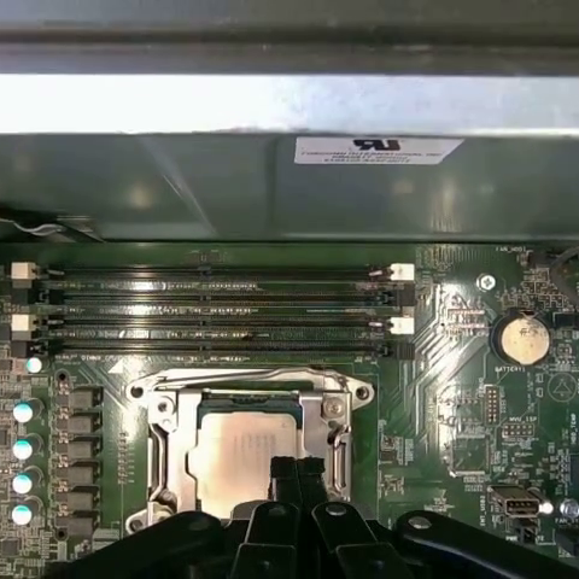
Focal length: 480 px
**The cpu cover at [167, 425] is the destination. Which way should the coin battery be pushed: left or right?**
left

**Is the coin battery narrow enough to fit in the gripper, which opens to 40 millimeters? Return a boolean.**
true

